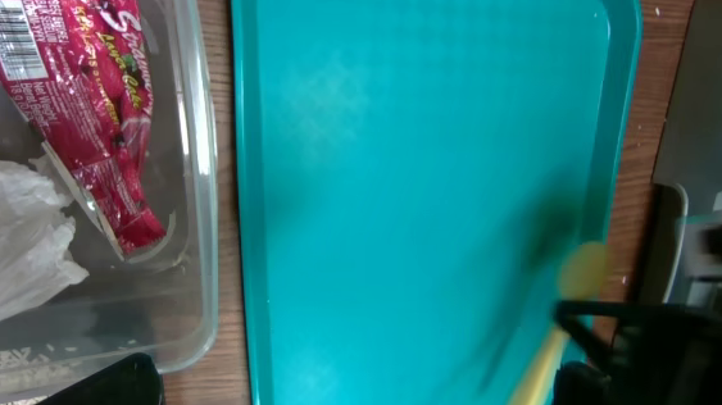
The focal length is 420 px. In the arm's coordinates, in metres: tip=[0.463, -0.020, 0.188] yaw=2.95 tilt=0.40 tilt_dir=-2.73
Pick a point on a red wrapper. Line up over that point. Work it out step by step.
Red wrapper: at (64, 42)
Where the gripper would land: (259, 216)
Error right in the picture: about -0.091 m
Error up in the picture: about 0.094 m
Picture right, in the arm's axes = (cos(yaw), sin(yaw)) = (cos(2.95), sin(2.95)) = (-0.982, 0.190)
Picture up, in the arm's axes = (-sin(yaw), cos(yaw)) = (-0.190, -0.982)
Move = error right * picture right + error up * picture up = -0.091 * (-0.982, 0.190) + 0.094 * (-0.190, -0.982) = (0.072, -0.110) m
New position = tip + move = (0.463, -0.020) + (0.072, -0.110) = (0.535, -0.130) m
Distance to move = sqrt(0.072^2 + (-0.110)^2) = 0.131 m
Lined up to begin with (within 0.02 m)? 0.131 >= 0.02, so no
